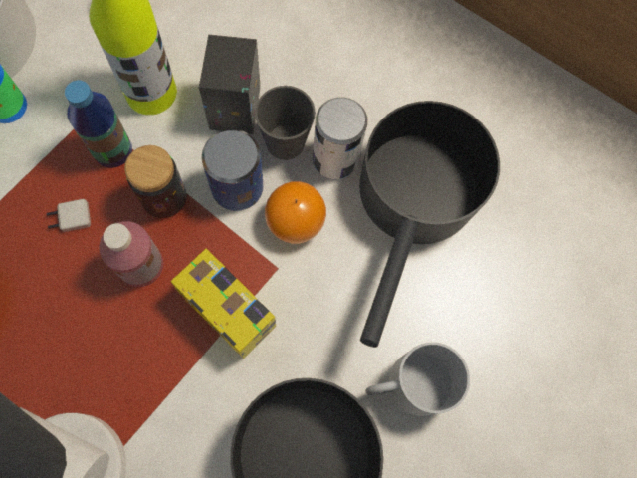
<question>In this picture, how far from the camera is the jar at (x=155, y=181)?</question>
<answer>78.7 cm</answer>
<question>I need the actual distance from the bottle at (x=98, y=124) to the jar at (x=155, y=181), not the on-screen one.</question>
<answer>10.5 cm</answer>
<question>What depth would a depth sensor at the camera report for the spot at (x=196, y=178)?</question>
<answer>91.1 cm</answer>
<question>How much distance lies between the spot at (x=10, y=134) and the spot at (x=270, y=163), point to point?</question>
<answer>38.0 cm</answer>
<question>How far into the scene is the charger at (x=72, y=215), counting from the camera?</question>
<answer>86.9 cm</answer>
